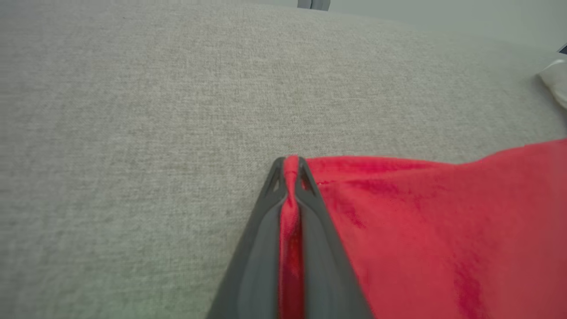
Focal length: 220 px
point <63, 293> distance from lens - 2.5 in.
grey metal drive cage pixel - Not in frame.
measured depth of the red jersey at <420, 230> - 3.6 in.
